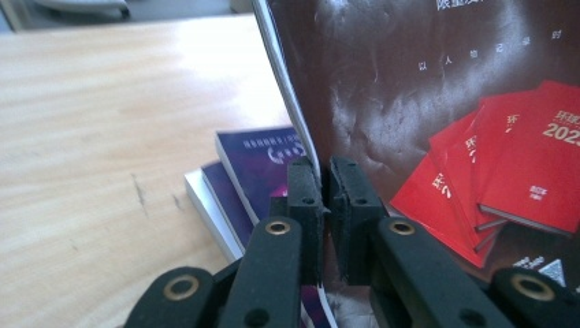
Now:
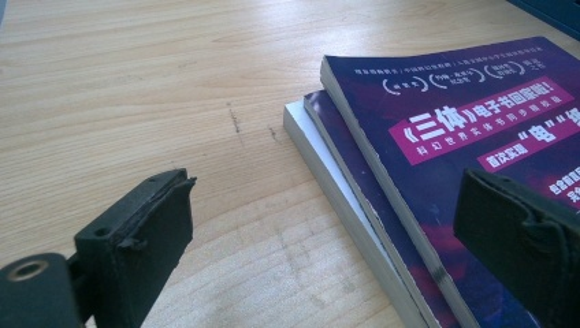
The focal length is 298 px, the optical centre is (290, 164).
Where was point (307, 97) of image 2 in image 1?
[204, 170]
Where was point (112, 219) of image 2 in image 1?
on the gripper
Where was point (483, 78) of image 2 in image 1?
hidden
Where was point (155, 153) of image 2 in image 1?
[52, 233]
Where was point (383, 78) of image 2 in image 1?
[269, 148]
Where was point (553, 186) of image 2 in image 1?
hidden
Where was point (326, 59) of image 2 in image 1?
[218, 136]
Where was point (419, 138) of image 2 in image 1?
hidden
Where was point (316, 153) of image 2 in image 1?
[212, 220]
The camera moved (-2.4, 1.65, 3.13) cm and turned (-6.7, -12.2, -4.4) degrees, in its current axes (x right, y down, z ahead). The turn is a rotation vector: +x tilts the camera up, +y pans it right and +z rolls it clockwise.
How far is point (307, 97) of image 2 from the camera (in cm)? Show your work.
Same point in image 1: (204, 170)
Lens distortion: small
With the camera's turn undone = (204, 170) rotated by (6.7, 12.2, 4.4) degrees = (271, 131)
Shift in x = 271 - 307 = -36 px
Pixels from centre = 271 - 290 = -19 px
Depth = (focal length * move right - pixels from centre * move ahead) / shift = (298 * (-2.4) - (-19) * 3.13) / (-36) = (-715.2 - (-59.47)) / (-36) = -655.73 / (-36) = 18.2 cm
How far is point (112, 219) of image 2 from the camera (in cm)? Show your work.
Same point in image 1: it moves with the camera, so can't triangulate
Estimated depth: about 6.3 cm
